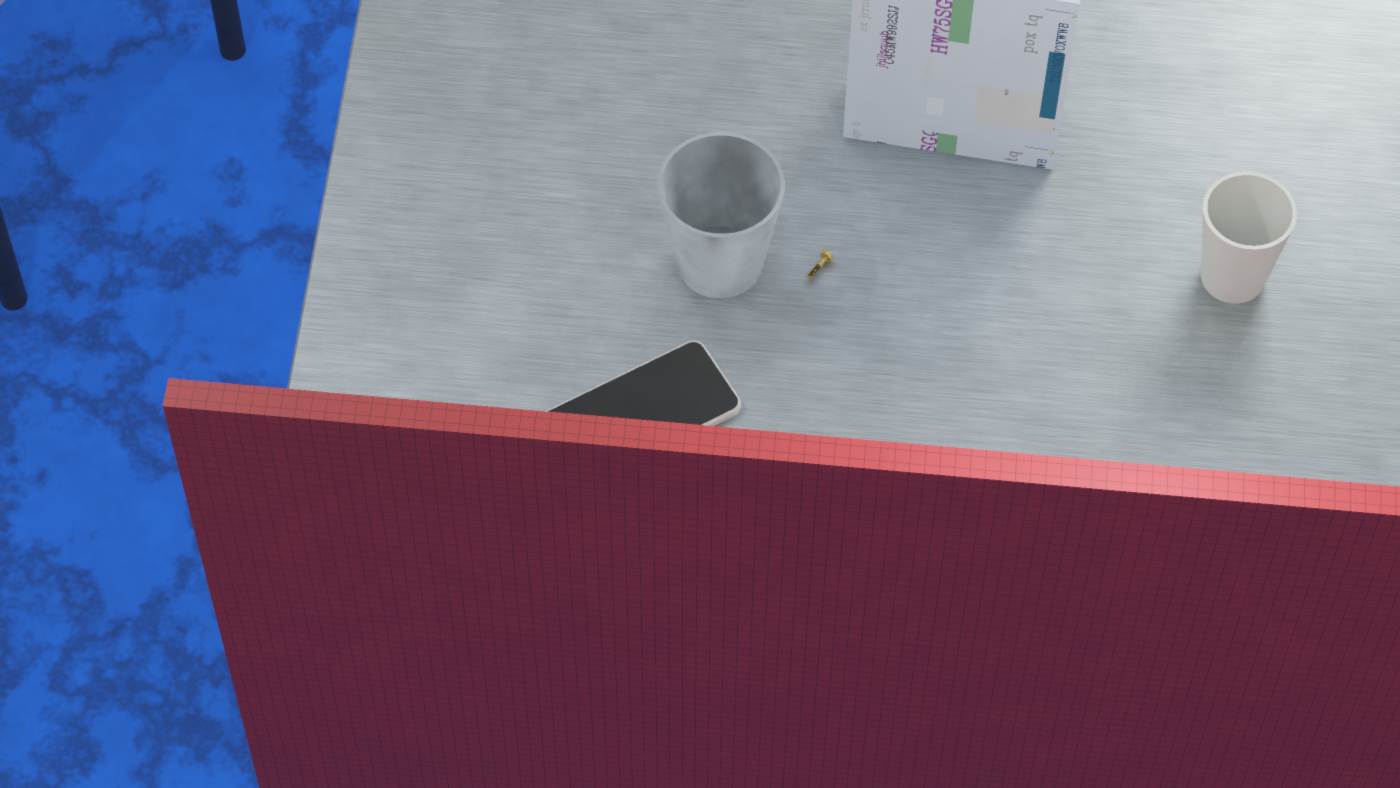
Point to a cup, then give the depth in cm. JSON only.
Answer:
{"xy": [720, 210], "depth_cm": 252.9}

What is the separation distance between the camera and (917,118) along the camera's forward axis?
2.551 m

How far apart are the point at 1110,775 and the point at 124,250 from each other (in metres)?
1.540

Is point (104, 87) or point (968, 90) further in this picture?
point (104, 87)

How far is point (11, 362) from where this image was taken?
3.520 m

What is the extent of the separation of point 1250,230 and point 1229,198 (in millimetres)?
40

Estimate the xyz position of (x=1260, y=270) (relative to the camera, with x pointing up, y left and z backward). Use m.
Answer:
(0.089, -0.403, -2.470)

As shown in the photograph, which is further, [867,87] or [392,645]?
[867,87]

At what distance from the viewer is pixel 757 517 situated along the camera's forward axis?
7.004 ft

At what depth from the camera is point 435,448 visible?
210.0 centimetres

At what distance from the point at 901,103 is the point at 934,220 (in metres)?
0.090

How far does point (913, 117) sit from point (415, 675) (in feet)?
1.848

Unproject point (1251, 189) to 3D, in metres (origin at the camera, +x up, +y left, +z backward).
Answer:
(0.148, -0.398, -2.480)

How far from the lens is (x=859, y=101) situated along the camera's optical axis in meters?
2.547

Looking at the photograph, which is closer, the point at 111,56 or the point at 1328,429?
the point at 1328,429

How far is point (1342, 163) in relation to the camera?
258.0 cm

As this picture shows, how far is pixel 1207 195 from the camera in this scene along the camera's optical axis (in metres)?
2.459

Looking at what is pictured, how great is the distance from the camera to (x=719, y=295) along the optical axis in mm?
2511
